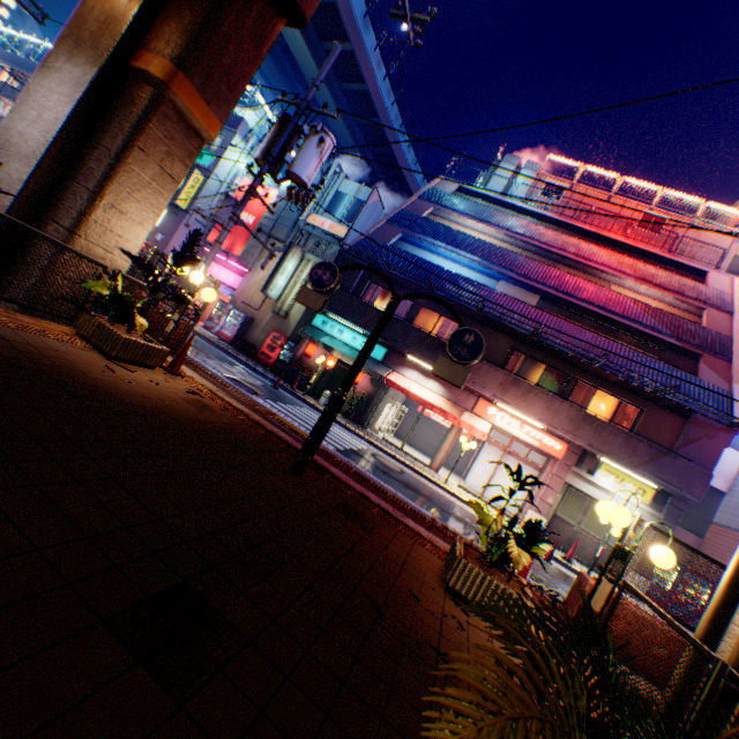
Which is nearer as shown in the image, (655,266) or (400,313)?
(400,313)

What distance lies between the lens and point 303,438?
905 centimetres

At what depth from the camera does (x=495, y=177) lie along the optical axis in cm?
2466

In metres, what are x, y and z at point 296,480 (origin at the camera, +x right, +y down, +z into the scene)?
(-1.06, 1.61, 5.35)

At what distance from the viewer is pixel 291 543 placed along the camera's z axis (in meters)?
3.61

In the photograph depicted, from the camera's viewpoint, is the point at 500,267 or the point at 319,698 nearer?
the point at 319,698

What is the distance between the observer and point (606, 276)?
20094 millimetres

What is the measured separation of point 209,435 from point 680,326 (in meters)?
20.5

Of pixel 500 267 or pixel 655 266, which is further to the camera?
pixel 655 266

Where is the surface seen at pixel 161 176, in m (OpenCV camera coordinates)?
(-4.13, -3.84, 7.33)

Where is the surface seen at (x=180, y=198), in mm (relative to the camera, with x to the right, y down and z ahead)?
(-11624, -10557, 22750)

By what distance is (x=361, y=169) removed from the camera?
138 feet

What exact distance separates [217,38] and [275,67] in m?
35.1

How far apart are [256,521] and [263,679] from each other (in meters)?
1.69

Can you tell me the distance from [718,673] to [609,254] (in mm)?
22045

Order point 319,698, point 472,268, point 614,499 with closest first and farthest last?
1. point 319,698
2. point 614,499
3. point 472,268

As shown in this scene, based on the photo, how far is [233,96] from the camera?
769 centimetres

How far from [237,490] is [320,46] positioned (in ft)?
127

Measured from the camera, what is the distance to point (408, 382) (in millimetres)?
17656

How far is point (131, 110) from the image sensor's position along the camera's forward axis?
6.60 metres

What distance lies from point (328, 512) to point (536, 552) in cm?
264

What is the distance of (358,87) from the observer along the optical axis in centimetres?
3275

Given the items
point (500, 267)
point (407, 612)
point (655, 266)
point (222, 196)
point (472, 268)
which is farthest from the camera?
point (222, 196)
